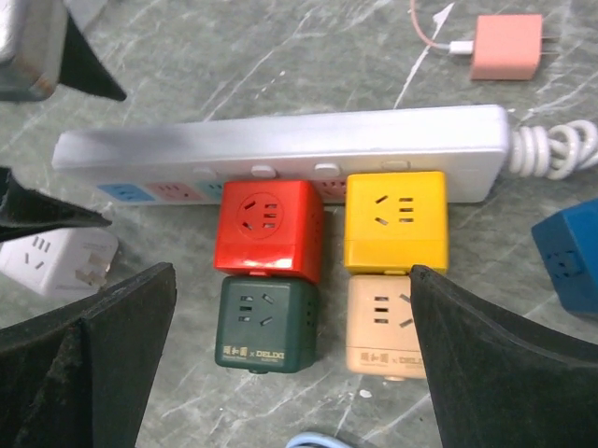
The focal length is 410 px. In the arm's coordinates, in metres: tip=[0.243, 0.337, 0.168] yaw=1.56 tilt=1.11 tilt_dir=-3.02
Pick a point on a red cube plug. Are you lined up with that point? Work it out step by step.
Red cube plug: pixel (270, 232)
Where the gripper would land if it went straight down: (354, 293)
Offset right in the image: about -0.041 m
Offset up in the image: about 0.035 m
Image right, in the arm's axes = (cos(yaw), sin(yaw)) = (cos(1.56), sin(1.56)) = (0.011, 1.000)
Image up, in the arm's axes = (-sin(yaw), cos(yaw)) = (-1.000, 0.011)
Move = offset right * image right + offset up * image up = -0.041 * (0.011, 1.000) + 0.035 * (-1.000, 0.011) = (-0.035, -0.041) m
New position = tip + move = (0.243, 0.337) + (-0.035, -0.041) = (0.208, 0.296) m
Distance to move = sqrt((-0.035)^2 + (-0.041)^2) = 0.054 m
Lined up (within 0.02 m)? 0.054 >= 0.02, so no
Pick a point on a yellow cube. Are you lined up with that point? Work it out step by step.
Yellow cube: pixel (396, 201)
Where the gripper would land if it went straight down: (354, 293)
Offset right in the image: about 0.036 m
Offset up in the image: about 0.049 m
Image right, in the arm's axes = (cos(yaw), sin(yaw)) = (cos(1.56), sin(1.56)) = (0.011, 1.000)
Image up, in the arm's axes = (-sin(yaw), cos(yaw)) = (-1.000, 0.011)
Move = offset right * image right + offset up * image up = 0.036 * (0.011, 1.000) + 0.049 * (-1.000, 0.011) = (-0.049, 0.037) m
New position = tip + move = (0.243, 0.337) + (-0.049, 0.037) = (0.194, 0.374) m
Distance to move = sqrt((-0.049)^2 + 0.037^2) = 0.061 m
Lined up (within 0.02 m)? 0.061 >= 0.02, so no
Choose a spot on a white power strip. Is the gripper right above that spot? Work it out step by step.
White power strip: pixel (168, 163)
Where the gripper would land if it went straight down: (354, 293)
Offset right in the image: about -0.107 m
Offset up in the image: about 0.081 m
Image right, in the arm's axes = (cos(yaw), sin(yaw)) = (cos(1.56), sin(1.56)) = (0.011, 1.000)
Image up, in the arm's axes = (-sin(yaw), cos(yaw)) = (-1.000, 0.011)
Move = offset right * image right + offset up * image up = -0.107 * (0.011, 1.000) + 0.081 * (-1.000, 0.011) = (-0.082, -0.106) m
New position = tip + move = (0.243, 0.337) + (-0.082, -0.106) = (0.161, 0.231) m
Distance to move = sqrt((-0.082)^2 + (-0.106)^2) = 0.134 m
Lined up (within 0.02 m)? 0.134 >= 0.02, so no
